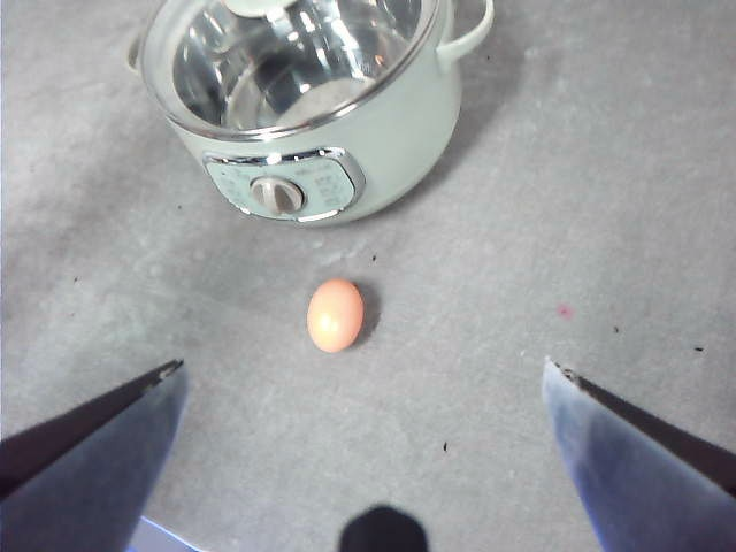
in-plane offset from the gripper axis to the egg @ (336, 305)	30 mm to the left, then 92 mm down
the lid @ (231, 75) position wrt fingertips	129 mm to the left, then 70 mm up, then 383 mm forward
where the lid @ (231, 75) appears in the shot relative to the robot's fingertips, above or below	above
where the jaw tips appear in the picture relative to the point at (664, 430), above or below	above
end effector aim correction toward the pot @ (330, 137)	31 mm to the left, then 32 mm up
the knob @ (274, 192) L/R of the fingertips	left
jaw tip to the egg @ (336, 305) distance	261 mm
